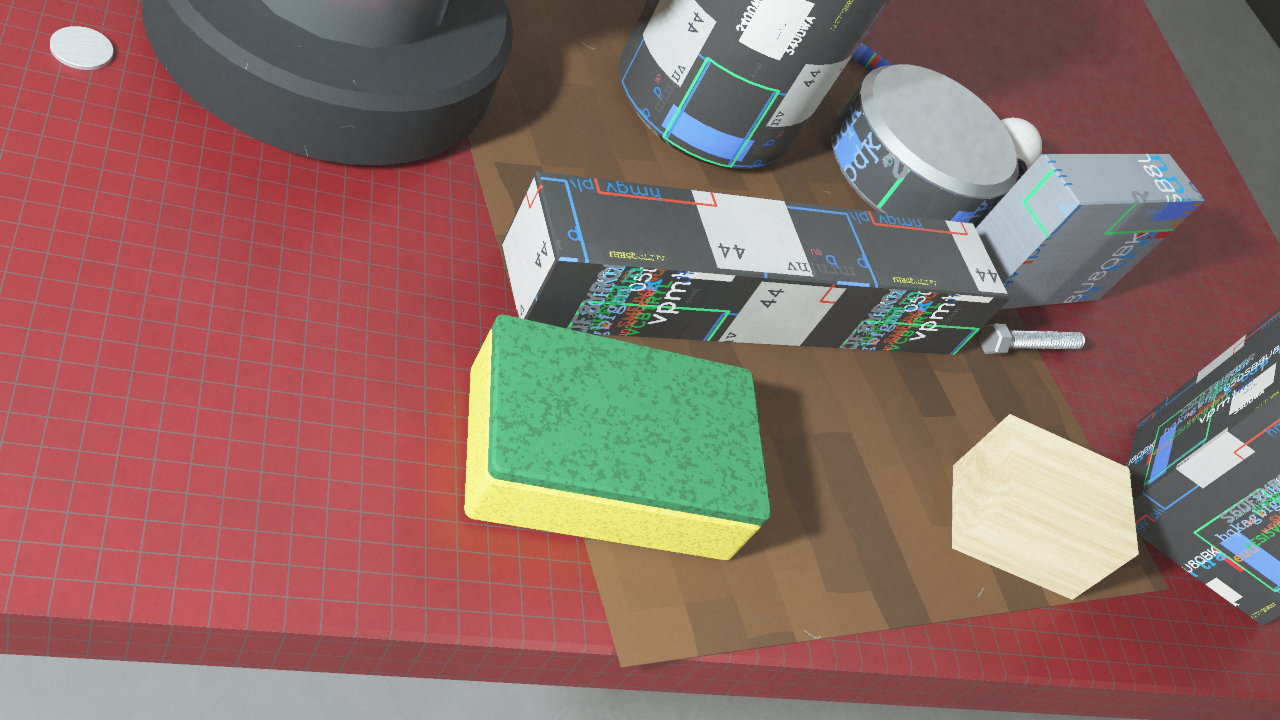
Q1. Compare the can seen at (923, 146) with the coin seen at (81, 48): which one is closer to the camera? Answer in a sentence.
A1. The nearer to the camera, of the can seen at (923, 146) and the coin seen at (81, 48), is the coin.

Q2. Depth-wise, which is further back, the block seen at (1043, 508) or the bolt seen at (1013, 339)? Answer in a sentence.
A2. Of the block seen at (1043, 508) and the bolt seen at (1013, 339), the one farther from the camera is the bolt.

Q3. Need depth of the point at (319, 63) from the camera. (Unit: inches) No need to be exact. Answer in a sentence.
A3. In this image, the depth of the point at (319, 63) is roughly 17 in.

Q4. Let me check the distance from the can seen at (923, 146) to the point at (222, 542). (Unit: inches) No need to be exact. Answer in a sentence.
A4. As the crow flies, the can seen at (923, 146) to the point at (222, 542) is 14 in.

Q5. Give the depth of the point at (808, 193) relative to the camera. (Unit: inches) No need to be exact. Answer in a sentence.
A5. In this image, the depth of the point at (808, 193) is roughly 22 in.

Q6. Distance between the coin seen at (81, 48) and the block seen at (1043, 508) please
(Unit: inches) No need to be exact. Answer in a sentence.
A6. Between the coin seen at (81, 48) and the block seen at (1043, 508), the distance is 15 in.

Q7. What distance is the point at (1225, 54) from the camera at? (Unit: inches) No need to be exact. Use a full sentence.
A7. The distance from the camera to the point at (1225, 54) comes out to 115 in.

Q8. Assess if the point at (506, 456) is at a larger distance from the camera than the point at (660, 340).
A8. No.

